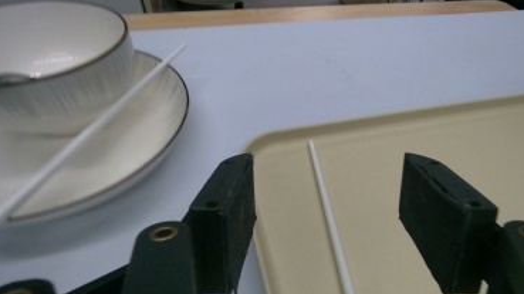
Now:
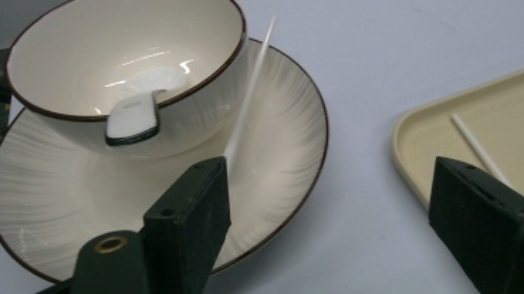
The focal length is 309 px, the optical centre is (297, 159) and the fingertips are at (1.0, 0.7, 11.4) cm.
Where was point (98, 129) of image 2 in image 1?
out of view
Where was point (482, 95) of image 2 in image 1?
[341, 129]
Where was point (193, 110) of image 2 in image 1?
[50, 95]
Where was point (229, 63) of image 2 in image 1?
[97, 59]
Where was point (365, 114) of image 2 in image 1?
[239, 131]
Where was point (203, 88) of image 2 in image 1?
[62, 78]
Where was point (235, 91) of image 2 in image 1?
[100, 89]
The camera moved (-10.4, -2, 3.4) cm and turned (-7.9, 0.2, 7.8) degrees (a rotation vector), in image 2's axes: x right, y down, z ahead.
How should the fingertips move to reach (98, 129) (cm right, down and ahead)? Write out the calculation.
Same point in image 1: out of view, so can't triangulate
Depth by eye ≈ 12.9 cm
Right of the camera = (x - centre x) * depth / focal length = (98 - 297) * 12.9 / 309 = -8.3 cm
Down from the camera = (y - centre y) * depth / focal length = (129 - 159) * 12.9 / 309 = -1.3 cm
From the fingertips = (right, down, depth) - fingertips = (-8.3, -1.3, 12.9) - (1.0, 0.7, 11.4) = (-9.3, -2.0, 1.5) cm
Between the fingers? no
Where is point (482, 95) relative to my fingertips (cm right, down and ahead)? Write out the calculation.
Same point in image 1: (341, 129)
Lens distortion: small
With the camera's turn undone = (341, 129) rotated by (7.9, -0.2, -7.8) degrees = (333, 79)
Parallax in x = 333 - 482 = -149 px
Pixels from centre = 333 - 297 = 36 px
Depth = (focal length * move right - pixels from centre * move ahead) / parallax = (309 * (-10.4) - 36 * 3.4) / (-149) = (-3213.6 - 122.4) / (-149) = -3336 / (-149) = 22.4 cm
Right of the camera ≈ 13.6 cm
Down from the camera ≈ -4.6 cm
From the fingertips = (right, down, depth) - fingertips = (13.6, -4.6, 22.4) - (1.0, 0.7, 11.4) = (12.6, -5.3, 11.0) cm
Between the fingers? no
